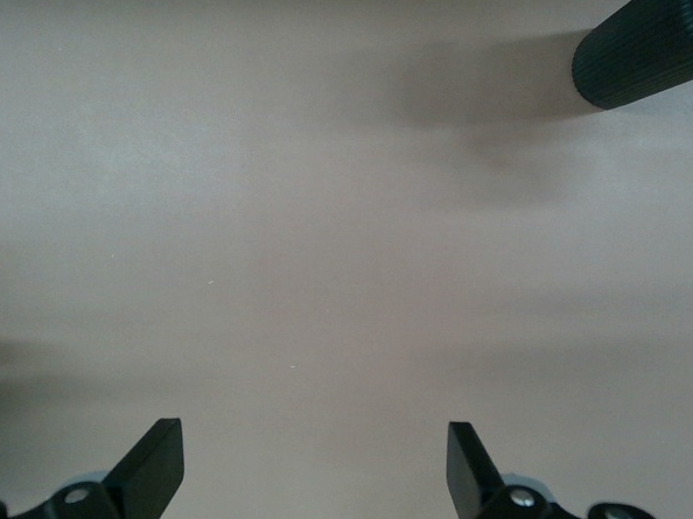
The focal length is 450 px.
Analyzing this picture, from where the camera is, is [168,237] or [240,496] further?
[240,496]

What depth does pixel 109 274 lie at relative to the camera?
1.905 feet

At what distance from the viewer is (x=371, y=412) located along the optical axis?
592 millimetres

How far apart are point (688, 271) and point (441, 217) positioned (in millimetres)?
319

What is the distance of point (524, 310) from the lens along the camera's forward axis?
570 millimetres

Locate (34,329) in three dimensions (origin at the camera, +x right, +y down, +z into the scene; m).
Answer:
(-0.413, 0.093, 0.592)

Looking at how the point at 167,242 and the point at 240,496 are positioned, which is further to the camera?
the point at 240,496

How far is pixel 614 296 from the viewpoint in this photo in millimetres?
565

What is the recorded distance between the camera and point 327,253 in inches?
22.41

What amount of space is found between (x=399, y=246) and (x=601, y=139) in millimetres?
276

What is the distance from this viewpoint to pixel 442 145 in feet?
1.804

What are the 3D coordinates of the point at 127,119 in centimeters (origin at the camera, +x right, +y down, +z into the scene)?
(-26.9, -17.2, 55.7)

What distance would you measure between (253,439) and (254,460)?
0.030 meters

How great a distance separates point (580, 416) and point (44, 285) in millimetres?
722

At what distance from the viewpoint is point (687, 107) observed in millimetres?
536

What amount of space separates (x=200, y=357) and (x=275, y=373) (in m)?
0.102

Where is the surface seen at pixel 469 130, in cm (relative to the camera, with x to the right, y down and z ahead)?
(14.9, -15.7, 54.7)

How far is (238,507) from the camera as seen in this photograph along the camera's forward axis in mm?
614

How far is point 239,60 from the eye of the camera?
545 mm

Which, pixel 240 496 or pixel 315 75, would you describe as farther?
pixel 240 496

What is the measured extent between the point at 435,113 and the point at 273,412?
17.07 inches
